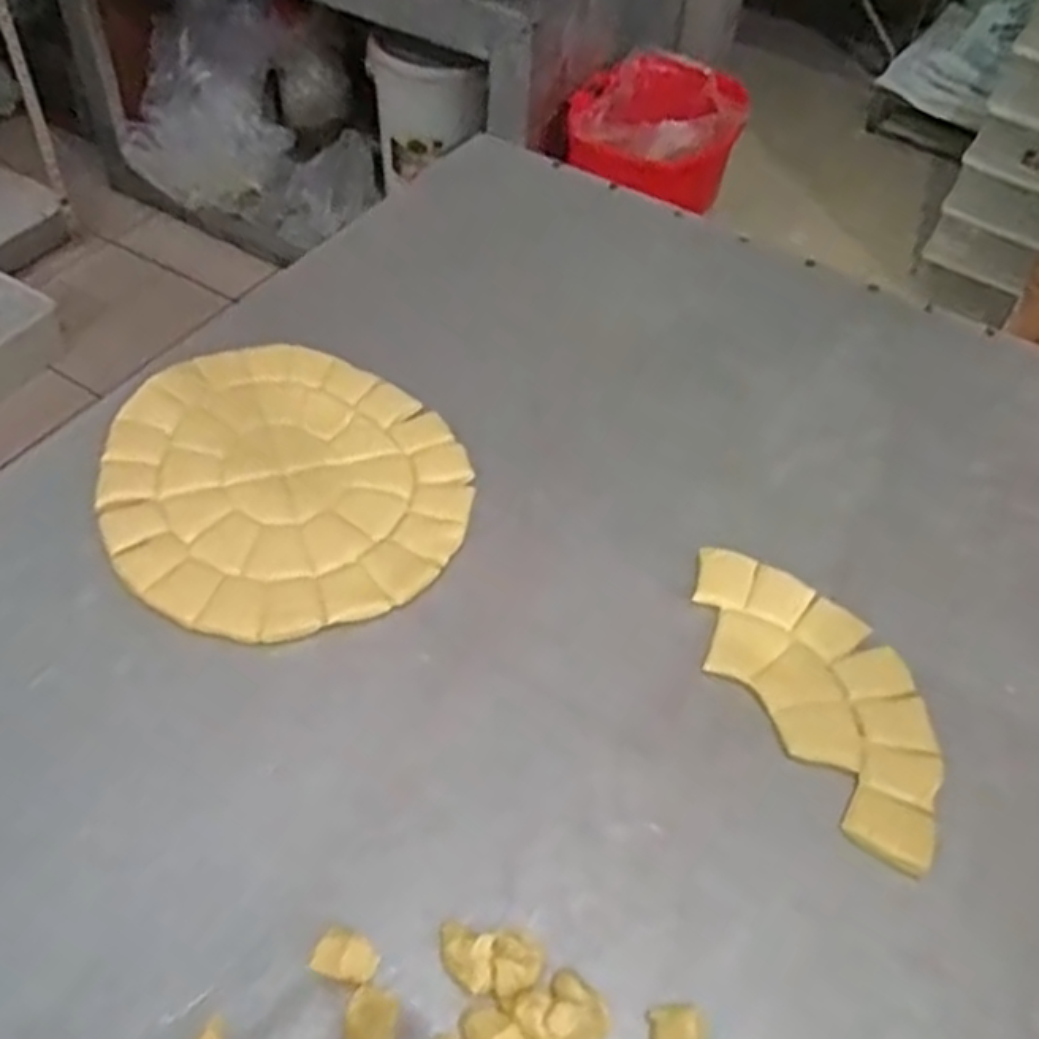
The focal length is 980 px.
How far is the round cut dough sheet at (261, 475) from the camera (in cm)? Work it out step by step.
Endpoints: (96, 494), (473, 494)
Physical size ≈ 29.9 cm
Size in the image = 473 - 96 = 377 px
Depth = focal length * physical size / size in the image = 980 * 29.9 / 377 = 77.7 cm
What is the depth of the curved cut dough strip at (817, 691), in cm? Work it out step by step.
Endpoints: (698, 554), (935, 831)
Physical size ≈ 25.4 cm
Size in the image = sqrt((935 - 698)^2 + (831 - 554)^2) = 365 px
Depth = focal length * physical size / size in the image = 980 * 25.4 / 365 = 68.2 cm
